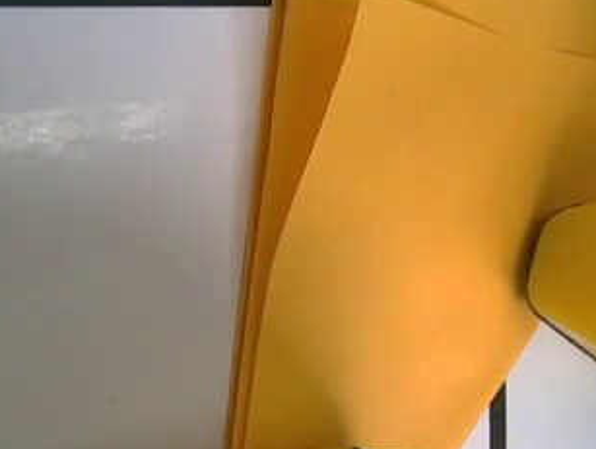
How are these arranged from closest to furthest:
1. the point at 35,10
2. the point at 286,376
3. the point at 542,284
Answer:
the point at 35,10, the point at 286,376, the point at 542,284

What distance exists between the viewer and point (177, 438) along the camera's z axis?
0.083 meters

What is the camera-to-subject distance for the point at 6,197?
69 mm

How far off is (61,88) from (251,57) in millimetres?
21

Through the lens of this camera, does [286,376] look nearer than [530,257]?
Yes

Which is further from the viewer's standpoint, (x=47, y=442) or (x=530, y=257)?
(x=530, y=257)

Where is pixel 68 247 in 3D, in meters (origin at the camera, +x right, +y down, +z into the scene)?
(-0.021, 0.002, 0.073)

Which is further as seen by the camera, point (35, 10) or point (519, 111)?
point (519, 111)

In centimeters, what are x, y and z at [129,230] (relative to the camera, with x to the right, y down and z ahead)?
(-1.6, 0.1, 7.6)

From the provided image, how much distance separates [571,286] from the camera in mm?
107

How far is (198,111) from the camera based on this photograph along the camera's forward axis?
79 mm

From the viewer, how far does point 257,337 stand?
0.283 feet

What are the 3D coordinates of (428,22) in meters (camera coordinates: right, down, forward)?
(0.016, -0.025, 0.094)

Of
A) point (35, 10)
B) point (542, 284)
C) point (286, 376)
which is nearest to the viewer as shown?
point (35, 10)

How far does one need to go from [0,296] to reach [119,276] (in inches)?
0.44

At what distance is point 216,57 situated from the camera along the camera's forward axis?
3.12 inches

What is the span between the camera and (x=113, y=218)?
0.075 m

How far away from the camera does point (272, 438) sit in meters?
0.089

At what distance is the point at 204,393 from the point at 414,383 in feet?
0.103

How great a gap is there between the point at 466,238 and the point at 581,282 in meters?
0.018

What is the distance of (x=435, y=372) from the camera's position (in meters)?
0.104

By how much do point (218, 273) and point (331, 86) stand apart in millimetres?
24

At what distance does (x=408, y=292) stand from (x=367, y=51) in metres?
0.031
